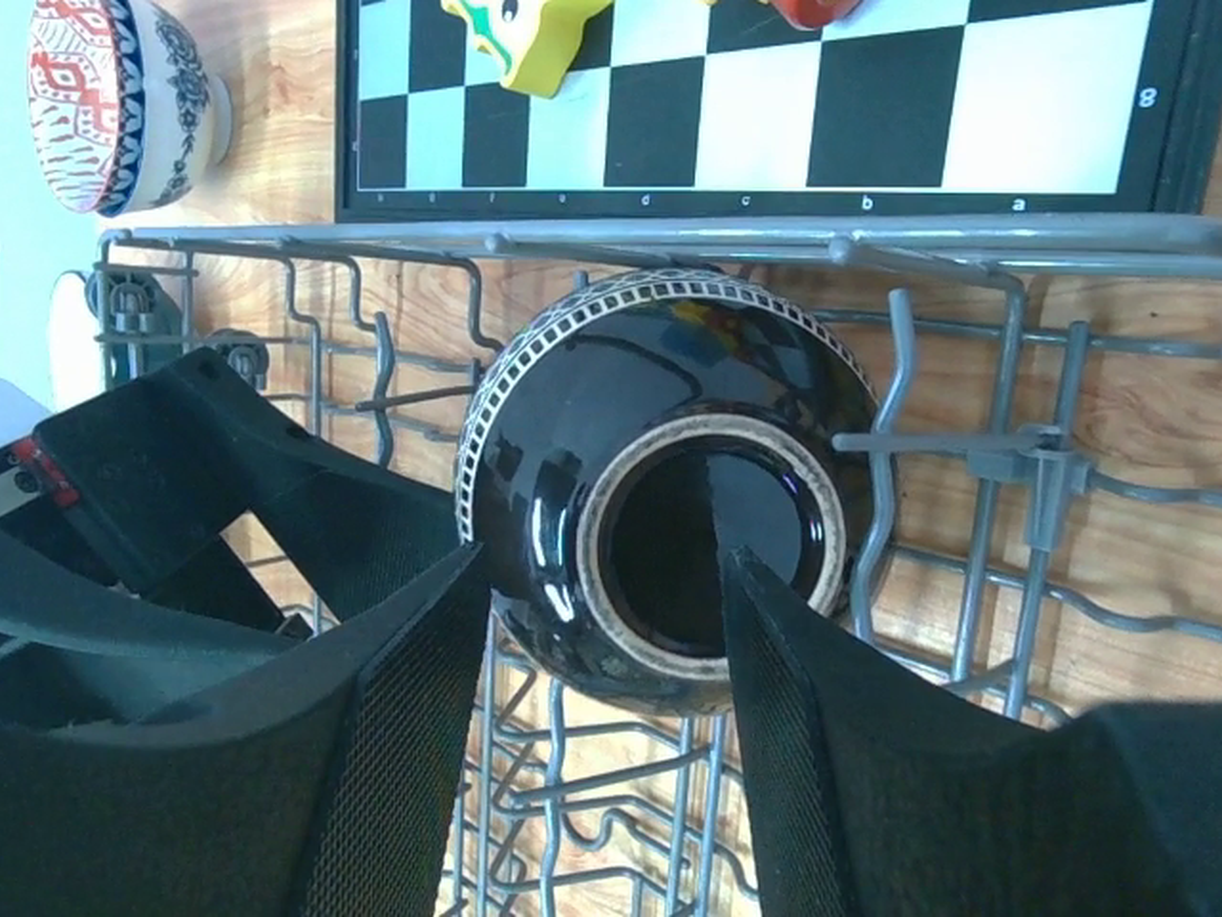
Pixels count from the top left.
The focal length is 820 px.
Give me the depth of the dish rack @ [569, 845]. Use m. I'd estimate 0.327 meters.
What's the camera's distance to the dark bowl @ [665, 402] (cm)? Roughly 16.0 centimeters from the viewpoint.
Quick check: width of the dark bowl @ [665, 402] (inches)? Close to 3.5 inches.
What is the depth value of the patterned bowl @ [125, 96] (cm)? I'd say 38.7 centimeters.
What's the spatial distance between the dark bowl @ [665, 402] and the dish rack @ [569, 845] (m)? I get 0.238 meters.
